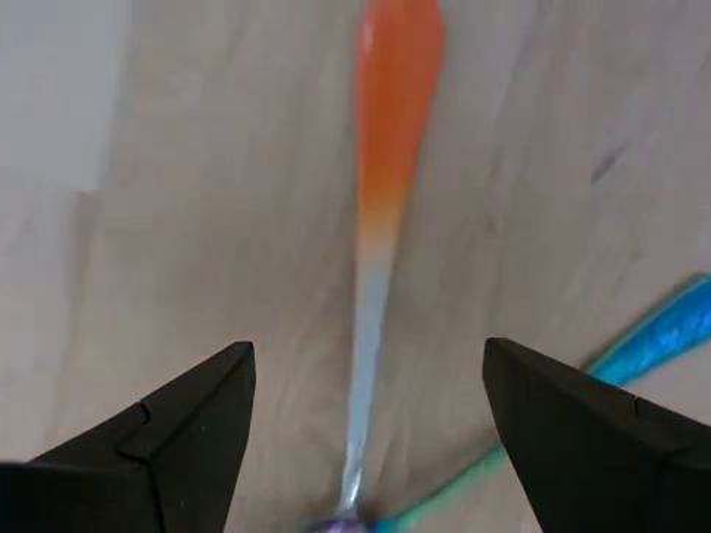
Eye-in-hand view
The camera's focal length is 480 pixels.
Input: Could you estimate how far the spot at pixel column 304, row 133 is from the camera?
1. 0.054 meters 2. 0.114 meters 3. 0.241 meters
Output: 2
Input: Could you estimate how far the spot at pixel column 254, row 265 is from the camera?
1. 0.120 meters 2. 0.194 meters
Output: 1
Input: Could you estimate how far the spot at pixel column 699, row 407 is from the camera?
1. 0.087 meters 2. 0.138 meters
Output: 2
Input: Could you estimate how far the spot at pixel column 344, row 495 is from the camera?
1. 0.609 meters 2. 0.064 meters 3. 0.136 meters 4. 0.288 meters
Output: 3
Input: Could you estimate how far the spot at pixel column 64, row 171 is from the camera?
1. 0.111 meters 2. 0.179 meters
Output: 1
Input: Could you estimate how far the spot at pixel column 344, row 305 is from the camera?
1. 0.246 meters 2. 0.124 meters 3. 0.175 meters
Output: 2
